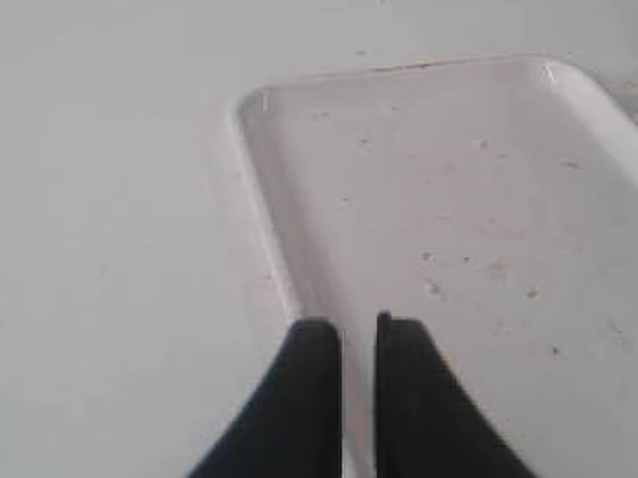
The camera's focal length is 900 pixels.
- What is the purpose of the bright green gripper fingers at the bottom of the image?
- The gripper fingers at the bottom of the image are black, not bright green.
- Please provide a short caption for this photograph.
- Gripper above a speckled white tray
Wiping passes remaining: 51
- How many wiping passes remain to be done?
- 51 wiping passes
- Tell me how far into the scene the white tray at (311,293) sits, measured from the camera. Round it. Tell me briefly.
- Roughly 40 centimeters from the viewpoint.
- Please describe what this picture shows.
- Two dark gripper fingers extend over a pale, shallow tray with rounded corners that is scattered with small reddish-brown specks and rests on a light surface.
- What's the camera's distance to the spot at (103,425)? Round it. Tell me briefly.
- About 35 centimeters from the camera.
